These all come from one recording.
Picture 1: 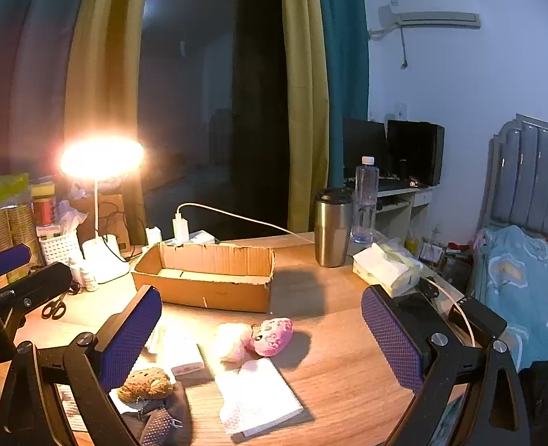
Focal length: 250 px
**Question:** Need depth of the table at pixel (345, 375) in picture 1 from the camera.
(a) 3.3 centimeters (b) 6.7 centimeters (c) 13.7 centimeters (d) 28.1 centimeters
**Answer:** (d)

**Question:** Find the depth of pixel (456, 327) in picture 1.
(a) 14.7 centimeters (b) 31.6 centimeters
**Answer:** (b)

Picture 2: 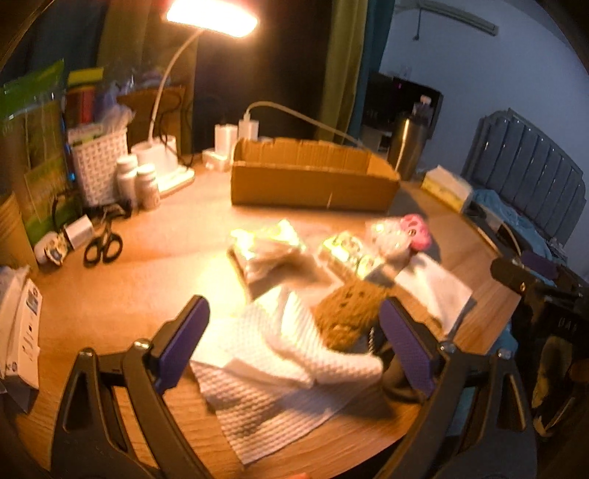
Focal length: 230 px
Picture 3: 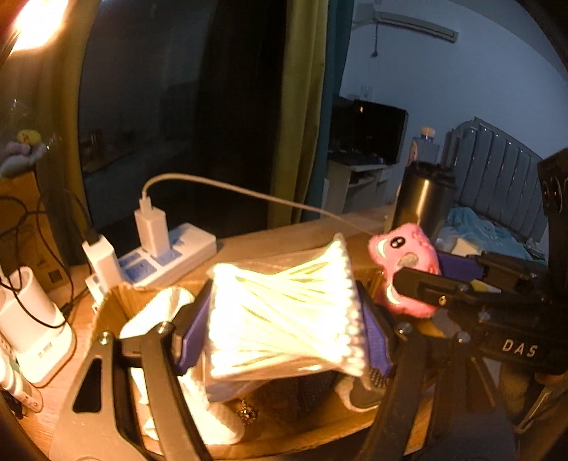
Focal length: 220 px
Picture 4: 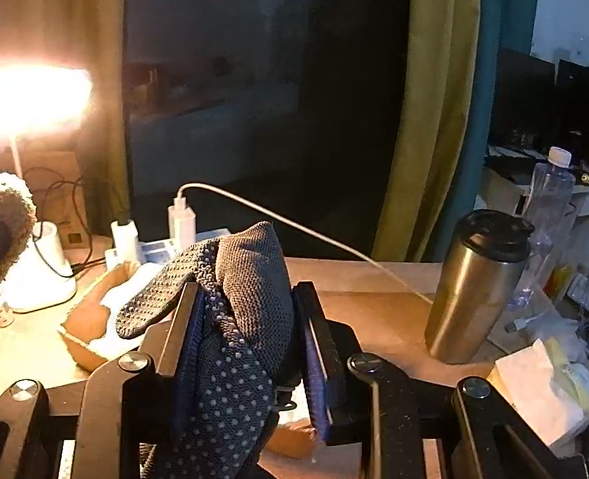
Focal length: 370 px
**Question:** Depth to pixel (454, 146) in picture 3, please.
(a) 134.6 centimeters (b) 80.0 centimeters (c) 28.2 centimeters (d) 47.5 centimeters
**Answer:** (a)

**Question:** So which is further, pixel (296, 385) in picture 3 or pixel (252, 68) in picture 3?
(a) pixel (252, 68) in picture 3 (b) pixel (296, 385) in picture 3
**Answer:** (a)

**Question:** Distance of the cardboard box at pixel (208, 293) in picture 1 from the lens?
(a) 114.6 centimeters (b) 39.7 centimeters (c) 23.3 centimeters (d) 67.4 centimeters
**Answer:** (b)

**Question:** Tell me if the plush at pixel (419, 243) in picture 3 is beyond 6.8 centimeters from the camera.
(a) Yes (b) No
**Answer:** (a)

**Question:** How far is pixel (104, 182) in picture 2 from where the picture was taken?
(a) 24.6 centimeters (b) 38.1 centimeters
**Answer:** (a)

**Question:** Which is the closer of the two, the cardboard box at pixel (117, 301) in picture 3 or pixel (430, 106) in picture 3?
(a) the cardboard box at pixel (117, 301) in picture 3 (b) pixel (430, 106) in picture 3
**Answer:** (a)

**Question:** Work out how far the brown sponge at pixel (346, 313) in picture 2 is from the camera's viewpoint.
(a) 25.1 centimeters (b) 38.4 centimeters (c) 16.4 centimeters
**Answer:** (c)

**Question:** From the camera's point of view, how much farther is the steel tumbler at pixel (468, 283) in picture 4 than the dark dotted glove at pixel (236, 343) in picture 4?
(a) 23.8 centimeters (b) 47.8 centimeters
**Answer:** (a)

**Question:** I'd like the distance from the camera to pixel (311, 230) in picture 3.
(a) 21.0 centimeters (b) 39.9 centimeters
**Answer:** (b)

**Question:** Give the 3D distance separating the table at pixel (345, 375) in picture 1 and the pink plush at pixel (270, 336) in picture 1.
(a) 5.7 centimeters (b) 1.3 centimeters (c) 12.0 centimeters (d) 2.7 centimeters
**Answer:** (c)

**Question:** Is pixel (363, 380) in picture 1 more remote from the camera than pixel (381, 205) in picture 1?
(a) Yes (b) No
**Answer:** (b)

